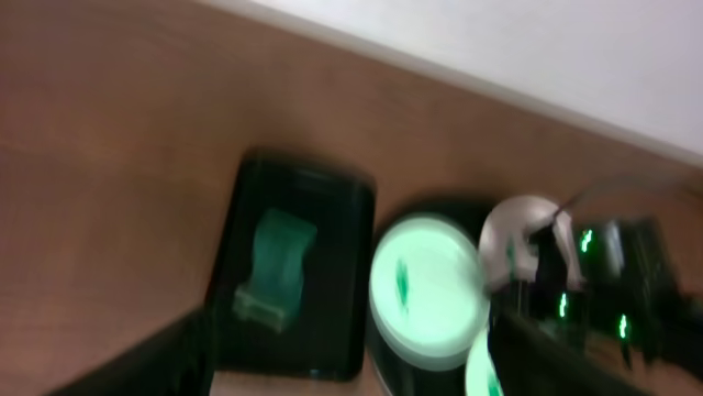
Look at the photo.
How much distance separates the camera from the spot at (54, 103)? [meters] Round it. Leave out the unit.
0.46
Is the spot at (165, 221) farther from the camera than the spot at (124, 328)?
yes
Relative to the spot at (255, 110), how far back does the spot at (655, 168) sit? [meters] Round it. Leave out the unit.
0.28
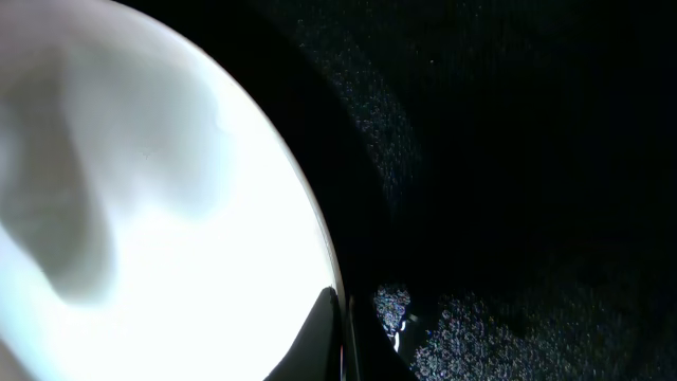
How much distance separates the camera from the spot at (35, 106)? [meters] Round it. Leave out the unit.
0.12
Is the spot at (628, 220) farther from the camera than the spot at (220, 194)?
no
